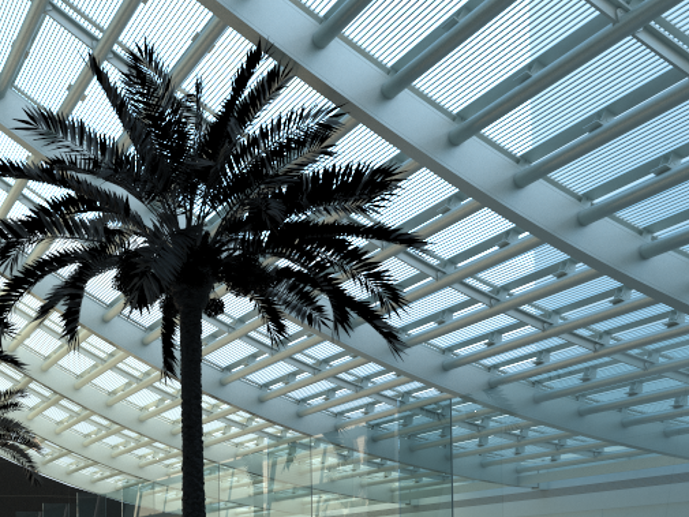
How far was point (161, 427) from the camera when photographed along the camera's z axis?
31007mm

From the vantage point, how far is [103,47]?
1600 centimetres

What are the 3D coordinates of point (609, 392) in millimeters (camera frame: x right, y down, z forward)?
(1836, 940, 8544)

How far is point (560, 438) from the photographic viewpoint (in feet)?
29.4

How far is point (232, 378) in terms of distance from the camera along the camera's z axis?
25.0 metres

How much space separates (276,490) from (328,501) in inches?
23.4

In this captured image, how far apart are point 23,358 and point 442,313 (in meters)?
14.2

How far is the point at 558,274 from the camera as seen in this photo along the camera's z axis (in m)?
16.8

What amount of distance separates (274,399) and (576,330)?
347 inches

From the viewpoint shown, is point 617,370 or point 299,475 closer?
point 617,370

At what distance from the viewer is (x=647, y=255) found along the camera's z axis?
15.3m

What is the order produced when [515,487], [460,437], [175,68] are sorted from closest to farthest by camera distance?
[515,487]
[460,437]
[175,68]

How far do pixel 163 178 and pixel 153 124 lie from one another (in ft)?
2.62

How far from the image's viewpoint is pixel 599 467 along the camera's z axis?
852 cm

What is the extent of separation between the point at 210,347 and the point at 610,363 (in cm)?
1578

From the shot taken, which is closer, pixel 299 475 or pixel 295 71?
pixel 299 475

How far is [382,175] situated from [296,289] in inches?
111

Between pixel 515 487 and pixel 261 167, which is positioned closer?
pixel 515 487

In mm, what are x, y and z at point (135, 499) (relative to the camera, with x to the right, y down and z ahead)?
(-3120, 3568, 17526)

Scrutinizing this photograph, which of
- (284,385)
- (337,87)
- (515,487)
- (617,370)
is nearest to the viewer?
(617,370)

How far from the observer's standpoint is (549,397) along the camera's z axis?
915 centimetres

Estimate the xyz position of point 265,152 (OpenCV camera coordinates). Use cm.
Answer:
(-81, -104, 1247)

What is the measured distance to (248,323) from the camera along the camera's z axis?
21.9 meters
